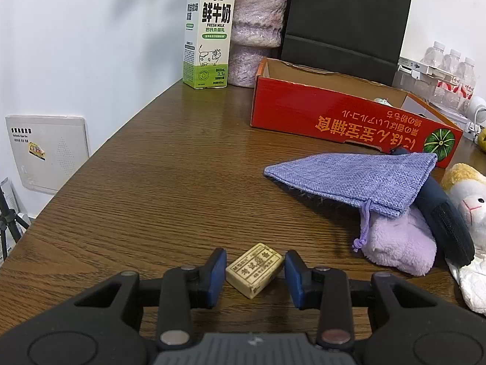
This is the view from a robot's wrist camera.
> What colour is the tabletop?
The tabletop is brown.
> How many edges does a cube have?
A cube has twelve edges.
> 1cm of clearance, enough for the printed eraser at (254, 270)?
Nope.
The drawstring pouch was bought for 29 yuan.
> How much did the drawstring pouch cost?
29 yuan
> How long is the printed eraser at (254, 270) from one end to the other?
Approx. 3.2cm.
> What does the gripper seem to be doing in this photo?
Picking up or placing a small block
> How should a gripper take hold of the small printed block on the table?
Gently pinch its opposite sides
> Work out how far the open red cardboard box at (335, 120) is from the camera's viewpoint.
Approx. 34.9cm.
